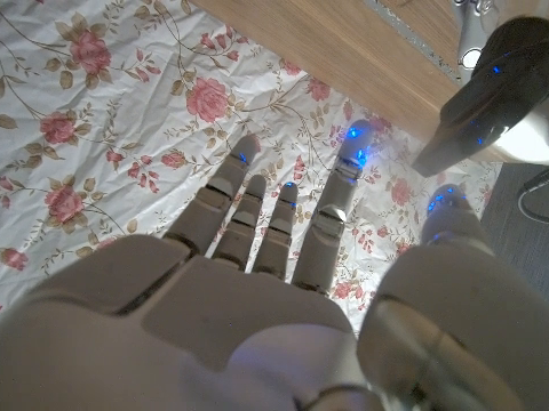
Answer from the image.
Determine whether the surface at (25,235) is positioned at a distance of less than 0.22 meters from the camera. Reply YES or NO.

NO

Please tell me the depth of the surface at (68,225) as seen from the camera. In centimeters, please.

47.0 centimeters or so.

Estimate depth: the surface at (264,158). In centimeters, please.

Roughly 58.4 centimeters from the viewpoint.

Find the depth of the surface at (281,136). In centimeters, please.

I'd estimate 59.1 centimeters.

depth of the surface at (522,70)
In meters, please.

Roughly 0.108 meters from the viewpoint.

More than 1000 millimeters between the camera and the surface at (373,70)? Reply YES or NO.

NO

